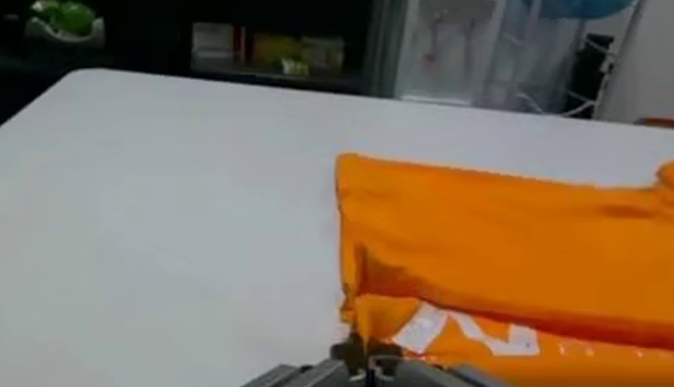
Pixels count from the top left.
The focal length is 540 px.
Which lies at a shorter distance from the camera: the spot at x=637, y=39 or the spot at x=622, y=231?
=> The spot at x=622, y=231
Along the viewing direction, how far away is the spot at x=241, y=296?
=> 31.8 cm
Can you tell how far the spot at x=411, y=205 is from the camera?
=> 42.8 cm
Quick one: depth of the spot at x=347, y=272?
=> 33.5 cm
